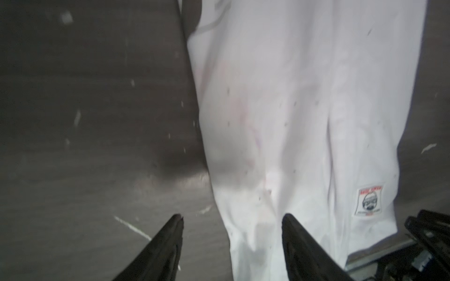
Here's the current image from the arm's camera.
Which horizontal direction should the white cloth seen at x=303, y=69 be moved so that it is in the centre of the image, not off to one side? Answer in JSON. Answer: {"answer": "left"}
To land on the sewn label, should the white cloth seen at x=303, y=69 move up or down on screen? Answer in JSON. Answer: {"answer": "down"}
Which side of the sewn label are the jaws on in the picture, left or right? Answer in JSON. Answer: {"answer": "left"}
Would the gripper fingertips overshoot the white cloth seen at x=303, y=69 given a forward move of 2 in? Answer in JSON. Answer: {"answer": false}
